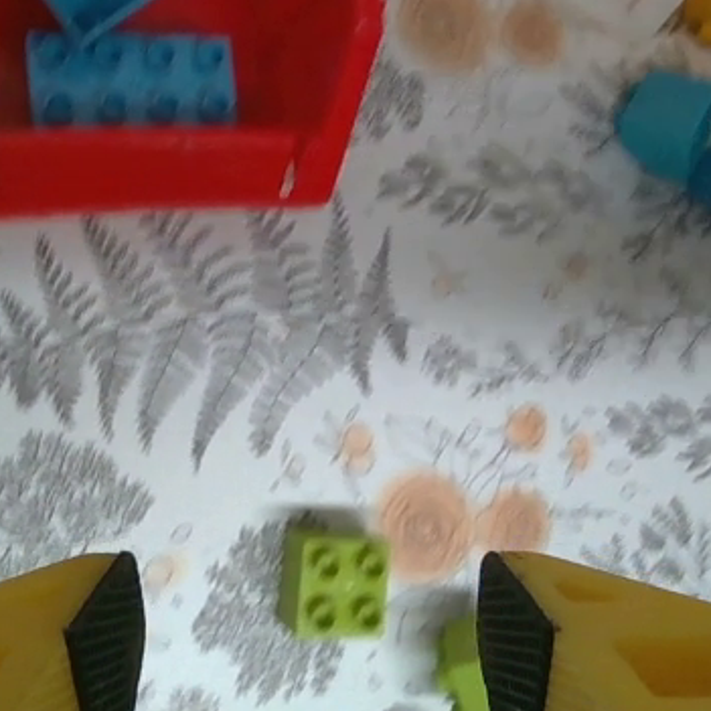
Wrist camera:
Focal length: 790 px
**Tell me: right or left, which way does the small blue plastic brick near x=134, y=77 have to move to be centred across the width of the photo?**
right

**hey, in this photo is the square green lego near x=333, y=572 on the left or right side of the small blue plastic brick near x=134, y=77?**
right

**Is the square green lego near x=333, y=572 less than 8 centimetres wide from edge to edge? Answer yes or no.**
yes

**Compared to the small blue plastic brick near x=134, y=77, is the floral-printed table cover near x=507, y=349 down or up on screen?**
down

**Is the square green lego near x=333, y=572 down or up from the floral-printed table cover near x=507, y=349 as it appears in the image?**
down

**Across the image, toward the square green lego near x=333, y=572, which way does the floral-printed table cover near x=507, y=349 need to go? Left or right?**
left

